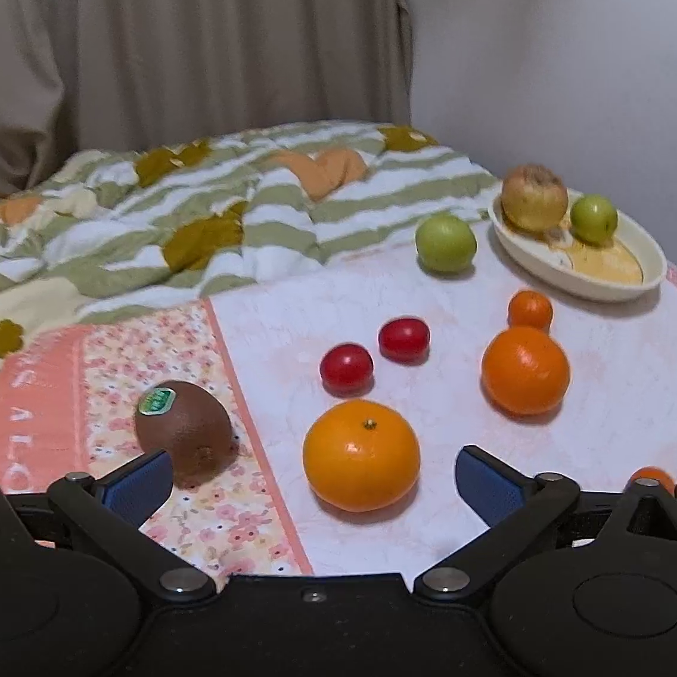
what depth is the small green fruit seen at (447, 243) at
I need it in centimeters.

Roughly 34.9 centimeters.

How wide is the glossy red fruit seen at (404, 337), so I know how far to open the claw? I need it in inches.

Best guess: 1.4 inches.

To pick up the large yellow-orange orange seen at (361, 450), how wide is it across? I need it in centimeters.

Something like 5.8 centimeters.

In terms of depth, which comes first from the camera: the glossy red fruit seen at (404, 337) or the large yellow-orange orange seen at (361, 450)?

The large yellow-orange orange, I think.

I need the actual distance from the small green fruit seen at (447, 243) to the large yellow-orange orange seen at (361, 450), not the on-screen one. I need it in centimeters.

Roughly 21.6 centimeters in a straight line.

